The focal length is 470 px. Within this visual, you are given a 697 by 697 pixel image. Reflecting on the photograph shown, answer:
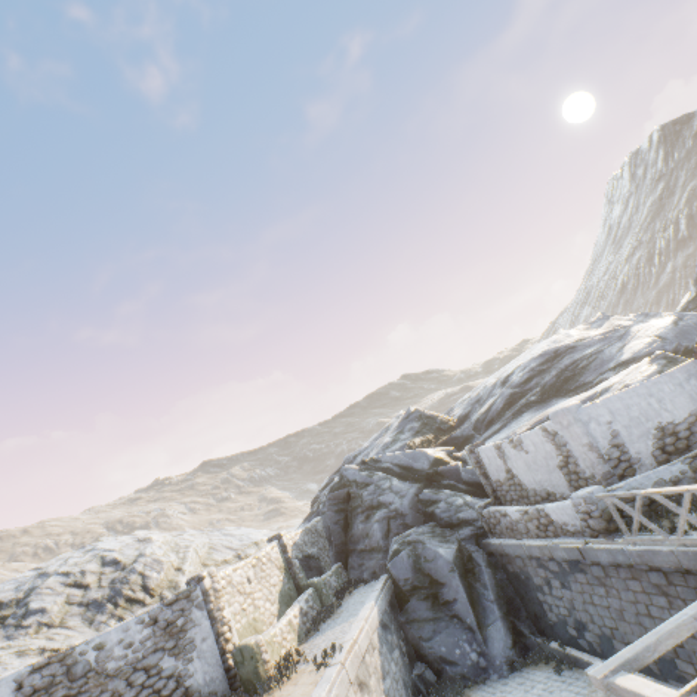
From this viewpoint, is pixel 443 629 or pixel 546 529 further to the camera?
pixel 443 629

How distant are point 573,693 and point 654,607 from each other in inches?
155

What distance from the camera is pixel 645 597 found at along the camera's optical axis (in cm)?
1156

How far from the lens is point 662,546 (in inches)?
419

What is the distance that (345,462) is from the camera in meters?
32.5

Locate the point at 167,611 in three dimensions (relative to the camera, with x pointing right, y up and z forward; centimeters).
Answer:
(-499, -719, 1300)

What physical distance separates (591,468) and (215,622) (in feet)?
36.5

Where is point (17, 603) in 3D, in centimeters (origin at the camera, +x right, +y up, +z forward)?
(-1412, -1079, 1969)

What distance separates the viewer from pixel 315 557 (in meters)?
21.1

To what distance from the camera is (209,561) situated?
79.6 ft

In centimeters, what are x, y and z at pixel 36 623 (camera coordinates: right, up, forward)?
(-1162, -1018, 1728)

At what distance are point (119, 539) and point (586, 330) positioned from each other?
31.1 m

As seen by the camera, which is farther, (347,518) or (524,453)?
(347,518)

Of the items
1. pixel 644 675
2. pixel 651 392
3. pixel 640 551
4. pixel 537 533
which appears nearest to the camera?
pixel 640 551

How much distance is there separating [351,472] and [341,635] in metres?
9.36

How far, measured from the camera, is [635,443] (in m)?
13.6

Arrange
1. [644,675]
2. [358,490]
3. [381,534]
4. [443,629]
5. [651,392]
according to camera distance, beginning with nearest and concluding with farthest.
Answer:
[644,675] < [651,392] < [443,629] < [381,534] < [358,490]

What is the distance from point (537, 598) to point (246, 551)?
15164 millimetres

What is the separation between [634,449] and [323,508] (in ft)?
52.4

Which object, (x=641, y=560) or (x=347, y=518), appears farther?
(x=347, y=518)

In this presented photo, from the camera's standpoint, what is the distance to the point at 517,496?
17.6 m

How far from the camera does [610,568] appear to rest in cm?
1249

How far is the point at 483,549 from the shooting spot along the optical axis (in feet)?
60.3
